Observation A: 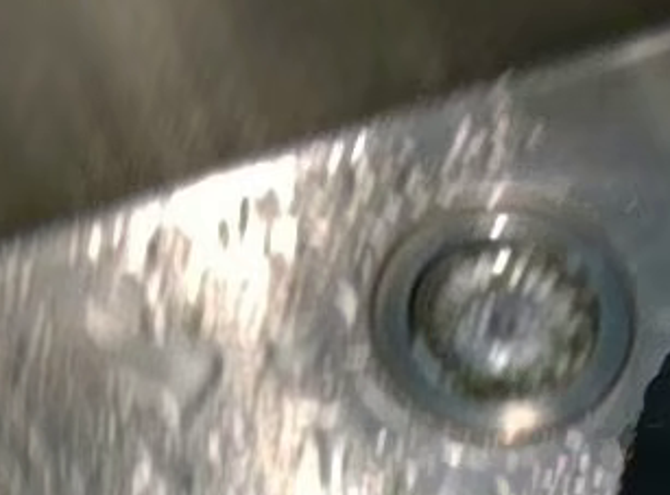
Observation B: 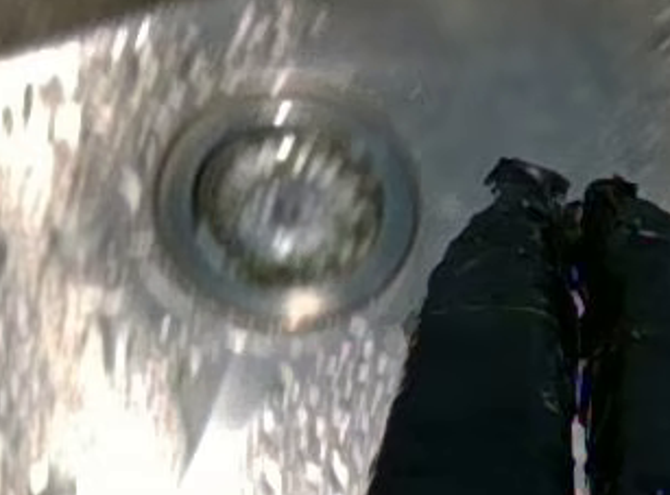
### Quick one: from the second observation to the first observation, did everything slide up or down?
Down

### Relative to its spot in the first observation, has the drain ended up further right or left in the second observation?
Left

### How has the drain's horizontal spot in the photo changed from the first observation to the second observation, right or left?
Left

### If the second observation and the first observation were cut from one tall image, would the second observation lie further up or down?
Down

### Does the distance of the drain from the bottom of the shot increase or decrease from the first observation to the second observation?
Increase

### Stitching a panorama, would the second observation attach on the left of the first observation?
No

